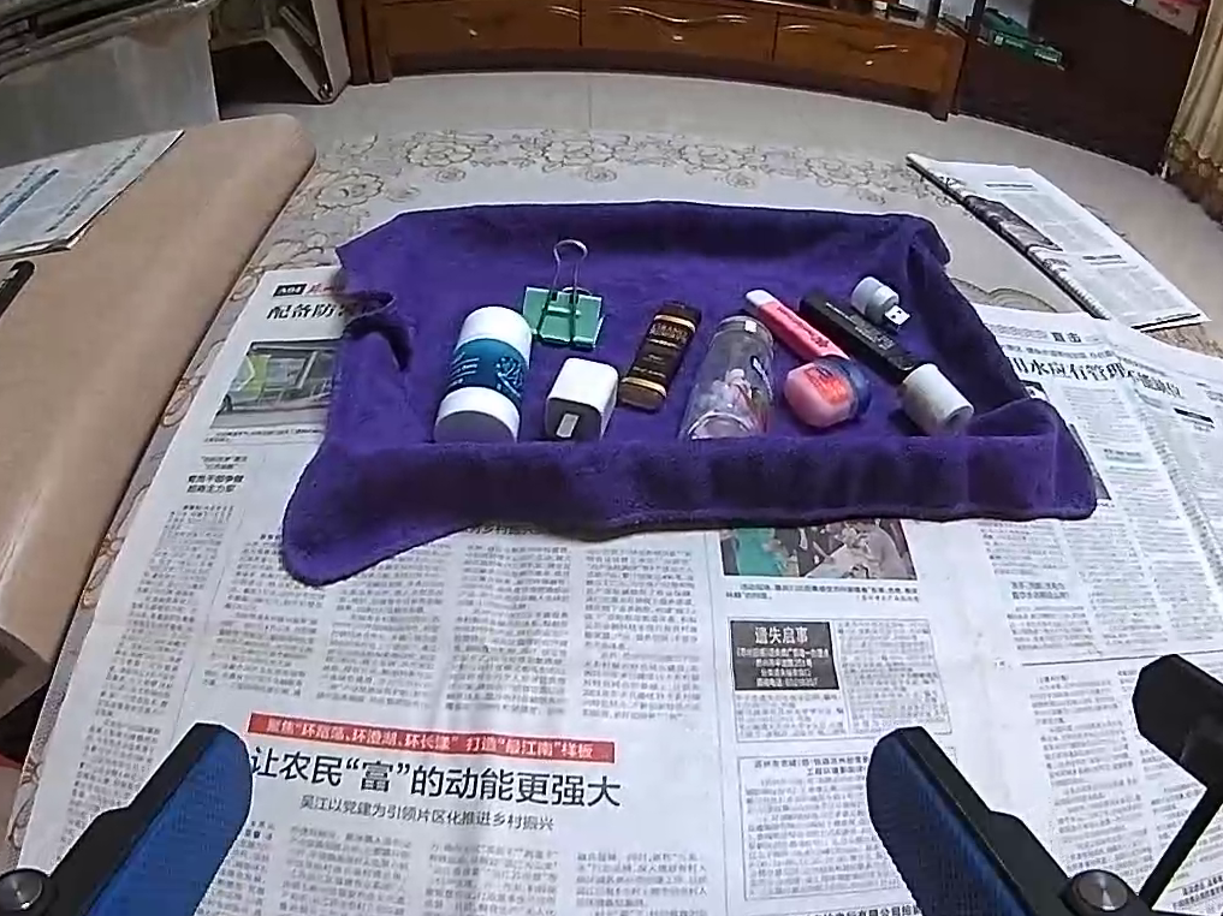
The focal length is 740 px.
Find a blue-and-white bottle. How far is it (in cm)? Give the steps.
Location: (485, 375)
Endpoints: (450, 370), (524, 382)
Size in pixels = √((524 − 450)² + (382 − 370)²) = 75 px
Actual size ≈ 3.3 cm
Distance from the camera = focal length × actual size ÷ size in pixels = 740 × 3.3 ÷ 75 = 32.6 cm
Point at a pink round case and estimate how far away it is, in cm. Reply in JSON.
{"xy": [825, 390], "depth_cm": 33.5}
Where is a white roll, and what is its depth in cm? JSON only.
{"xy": [936, 399], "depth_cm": 32.5}
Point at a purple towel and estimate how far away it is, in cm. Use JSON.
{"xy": [669, 480], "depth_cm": 29.5}
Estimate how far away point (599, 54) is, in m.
1.81
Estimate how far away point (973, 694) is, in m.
0.26
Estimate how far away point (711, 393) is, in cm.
31.5
